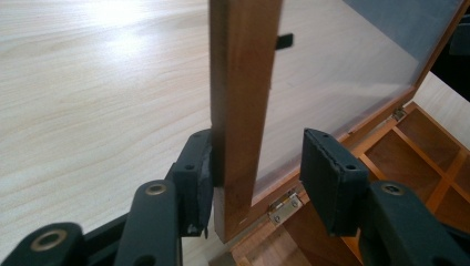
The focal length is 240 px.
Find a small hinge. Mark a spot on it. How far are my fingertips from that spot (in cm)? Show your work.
Where the fingertips would meet: at (255, 149), depth ~ 11.4 cm
Small hinge: at (287, 205), depth ~ 14.3 cm
Forward = object depth - fingertip depth = 14.3 - 11.4 = 2.9 cm
Right of the fingertips ~ 2.2 cm
Down from the fingertips ~ 3.6 cm
Straight-line distance = sqrt(forward**2 + right**2 + down**2) = sqrt(2.9**2 + 2.2**2 + 3.6**2) = 5.1 cm
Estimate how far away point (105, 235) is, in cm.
6.0
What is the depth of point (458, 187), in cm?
20.2
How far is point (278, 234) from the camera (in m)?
0.184
